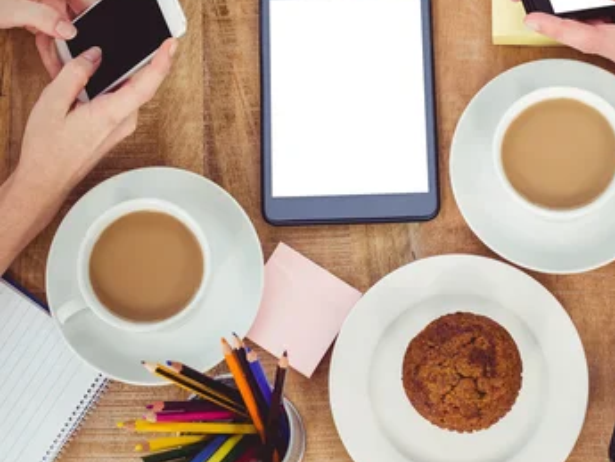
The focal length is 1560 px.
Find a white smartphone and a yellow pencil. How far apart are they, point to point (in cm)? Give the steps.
White smartphone: at (127, 27), depth ≈ 118.9 cm
Yellow pencil: at (189, 427), depth ≈ 106.0 cm
Gap across the image ≈ 27.8 cm
Depth gap = 118.9 - 106.0 = 12.9 cm
Straight-line distance = sqrt(gap across the image^2 + depth gap^2) = sqrt(27.8^2 + 12.9^2) = 30.6 cm
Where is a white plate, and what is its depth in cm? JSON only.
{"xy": [430, 446], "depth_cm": 117.8}
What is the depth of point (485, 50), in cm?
126.3
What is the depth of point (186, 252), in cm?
118.5
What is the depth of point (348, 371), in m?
1.19
